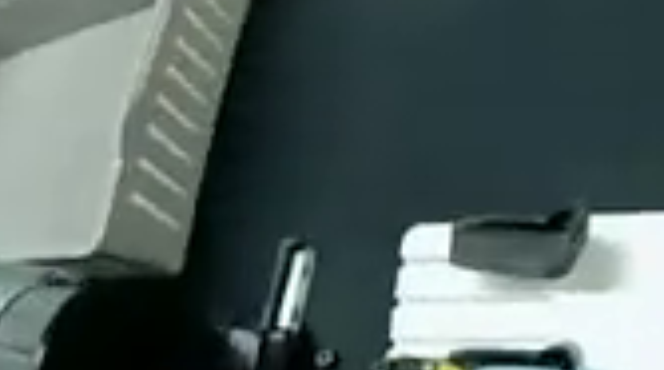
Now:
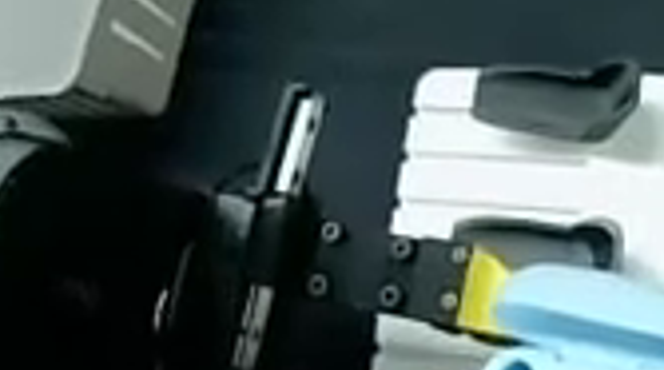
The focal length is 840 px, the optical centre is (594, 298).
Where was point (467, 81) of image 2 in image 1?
[444, 233]
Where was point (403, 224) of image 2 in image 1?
[393, 356]
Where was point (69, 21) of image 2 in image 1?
[91, 192]
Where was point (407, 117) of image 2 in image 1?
[396, 268]
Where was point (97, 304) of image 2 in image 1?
out of view
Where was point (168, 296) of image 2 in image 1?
out of view
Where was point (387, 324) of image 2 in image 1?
out of view
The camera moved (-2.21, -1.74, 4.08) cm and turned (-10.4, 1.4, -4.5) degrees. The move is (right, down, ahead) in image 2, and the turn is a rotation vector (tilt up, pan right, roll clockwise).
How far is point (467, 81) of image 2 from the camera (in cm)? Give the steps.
In image 1: (444, 233)
Lens distortion: too large to triangulate
Depth ≈ 34.2 cm
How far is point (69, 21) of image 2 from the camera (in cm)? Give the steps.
In image 1: (91, 192)
Lens distortion: too large to triangulate
Depth ≈ 42.0 cm
